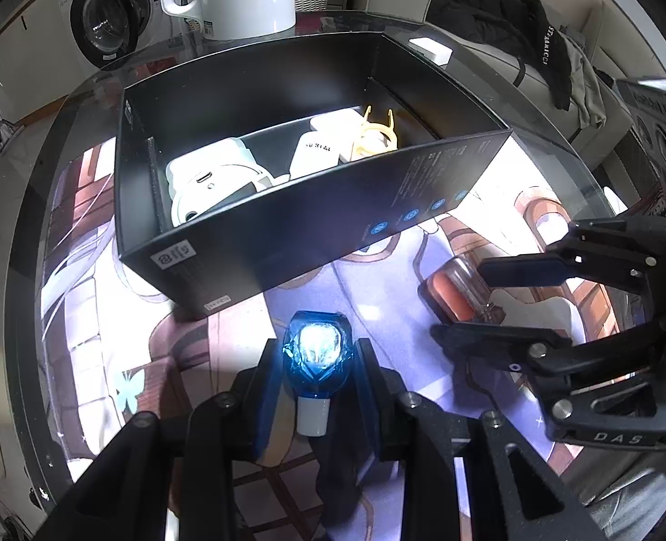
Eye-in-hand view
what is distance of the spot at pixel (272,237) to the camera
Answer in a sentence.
The picture puts the spot at pixel (272,237) at a depth of 9.7 cm.

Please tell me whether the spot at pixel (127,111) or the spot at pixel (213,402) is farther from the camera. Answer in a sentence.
Out of the spot at pixel (127,111) and the spot at pixel (213,402), the one further from the camera is the spot at pixel (127,111).

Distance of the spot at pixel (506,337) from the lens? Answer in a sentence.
The spot at pixel (506,337) lies at roughly 9.6 cm from the camera.

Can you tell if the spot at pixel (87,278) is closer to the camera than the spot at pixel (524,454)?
No.

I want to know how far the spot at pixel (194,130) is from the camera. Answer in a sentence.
The distance between the lens and the spot at pixel (194,130) is 15.0 cm.

